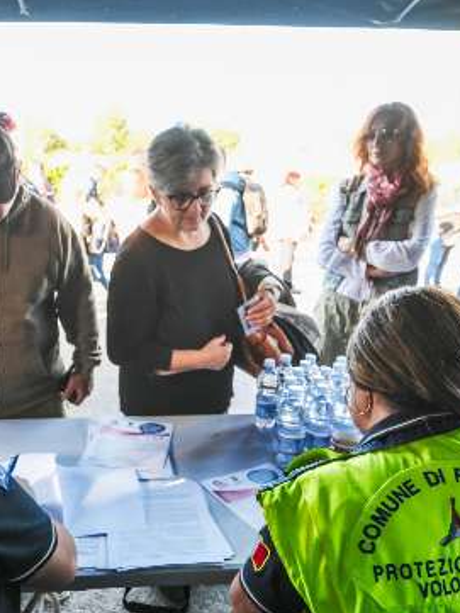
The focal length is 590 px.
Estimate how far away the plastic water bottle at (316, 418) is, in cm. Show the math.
Opposite edges: (315, 395), (319, 447)
True size ≈ 16.4 cm
Size in the image = √((319 - 315)² + (447 - 395)²) = 52 px
Depth = focal length × true size / size in the image = 590 × 16.4 / 52 = 186.1 cm
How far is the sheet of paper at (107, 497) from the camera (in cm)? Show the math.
Opposite edges: (63, 501), (143, 501)
True size ≈ 21.6 cm
Size in the image = 143 - 63 = 80 px
Depth = focal length × true size / size in the image = 590 × 21.6 / 80 = 159.3 cm
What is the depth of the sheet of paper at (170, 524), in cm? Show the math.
Opposite edges: (109, 550), (233, 551)
True size ≈ 30.1 cm
Size in the image = √((233 - 109)² + (551 - 550)²) = 124 px
Depth = focal length × true size / size in the image = 590 × 30.1 / 124 = 143.2 cm
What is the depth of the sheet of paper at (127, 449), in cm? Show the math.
Opposite edges: (85, 445), (170, 453)
True size ≈ 27.8 cm
Size in the image = √((170 - 85)² + (453 - 445)²) = 85 px
Depth = focal length × true size / size in the image = 590 × 27.8 / 85 = 193.0 cm
